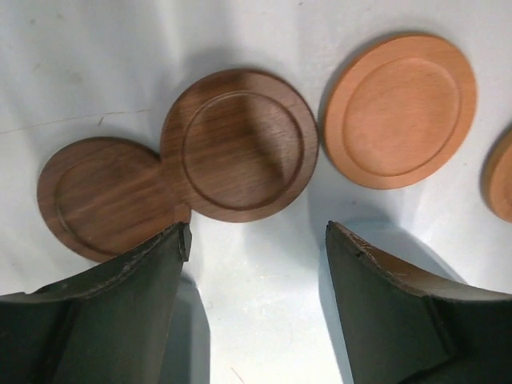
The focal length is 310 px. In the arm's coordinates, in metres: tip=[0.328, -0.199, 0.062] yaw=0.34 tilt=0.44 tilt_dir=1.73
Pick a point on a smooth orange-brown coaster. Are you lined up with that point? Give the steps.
Smooth orange-brown coaster: at (400, 108)
Spot straight below the gripper: (249, 192)
Error right in the picture: about 0.089 m
Error up in the picture: about 0.047 m
Picture right, in the arm's axes = (cos(yaw), sin(yaw)) = (cos(0.34), sin(0.34)) = (0.943, 0.333)
Picture up, in the arm's axes = (-sin(yaw), cos(yaw)) = (-0.333, 0.943)
Move = error right * picture right + error up * picture up = 0.089 * (0.943, 0.333) + 0.047 * (-0.333, 0.943) = (0.068, 0.074) m
New position = tip + move = (0.328, -0.199) + (0.068, 0.074) = (0.396, -0.125) m
Distance to move = sqrt(0.068^2 + 0.074^2) = 0.100 m
Lined up (within 0.02 m)? 0.100 >= 0.02, so no
